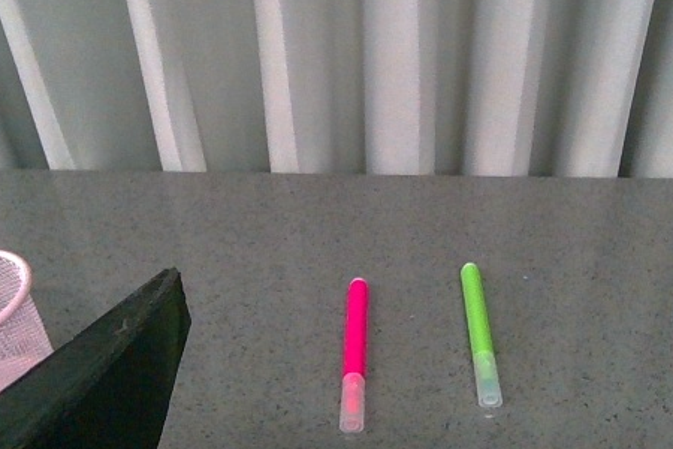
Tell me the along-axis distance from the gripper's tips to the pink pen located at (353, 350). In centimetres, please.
about 21.9cm
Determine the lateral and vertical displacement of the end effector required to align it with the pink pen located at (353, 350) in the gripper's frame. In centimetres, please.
left 2.3cm; down 26.0cm
